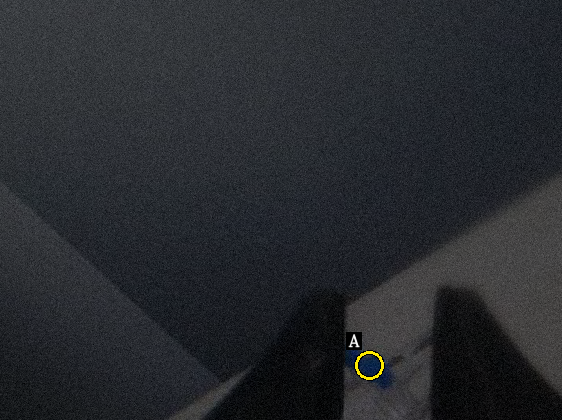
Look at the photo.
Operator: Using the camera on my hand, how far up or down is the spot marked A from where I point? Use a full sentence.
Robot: According to the wrist camera, the spot marked A sits relative to the claw's center line at 19.7 centimetres down.
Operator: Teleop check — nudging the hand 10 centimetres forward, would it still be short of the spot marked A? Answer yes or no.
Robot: yes
